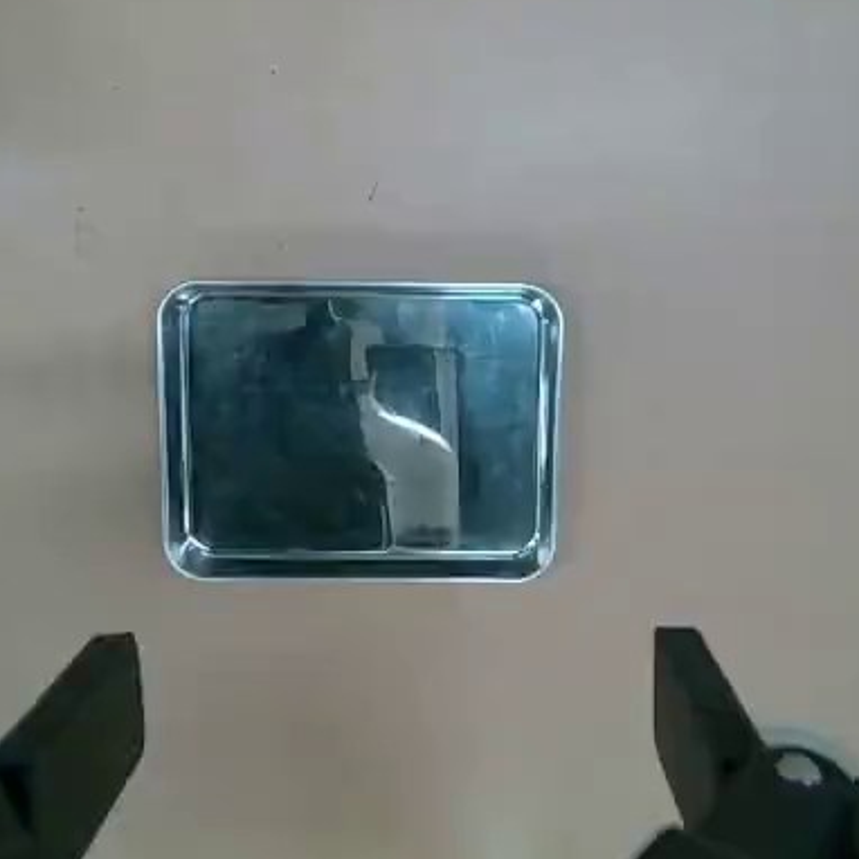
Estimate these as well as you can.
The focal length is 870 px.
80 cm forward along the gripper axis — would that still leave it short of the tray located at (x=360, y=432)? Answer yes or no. no
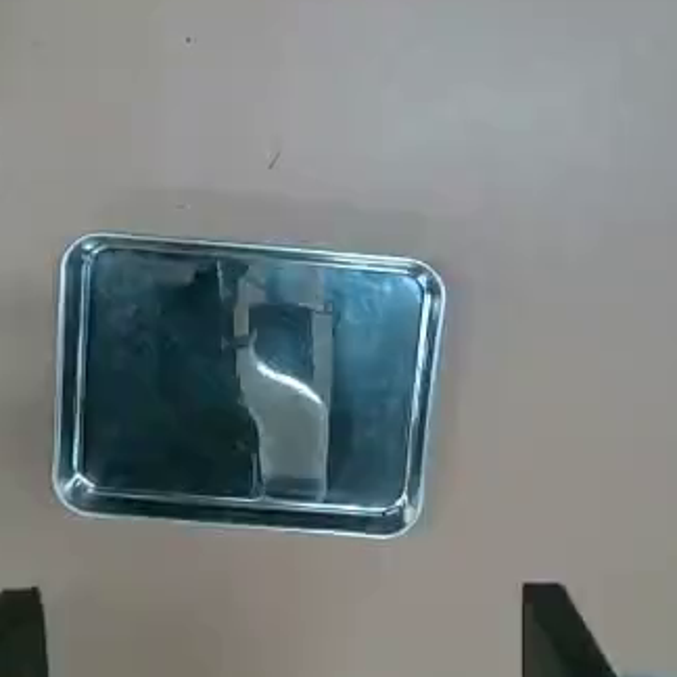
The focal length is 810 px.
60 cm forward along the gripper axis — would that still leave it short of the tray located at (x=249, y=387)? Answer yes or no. no
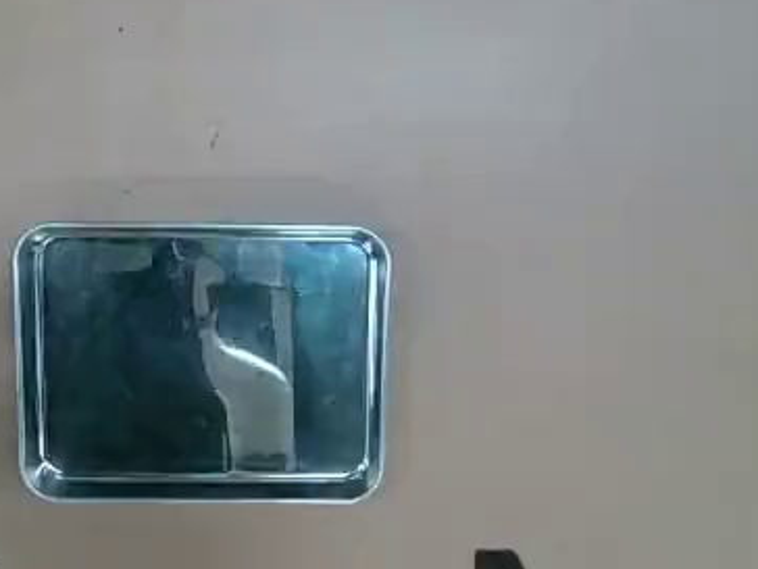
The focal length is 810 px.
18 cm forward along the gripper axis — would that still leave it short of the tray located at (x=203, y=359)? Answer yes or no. yes
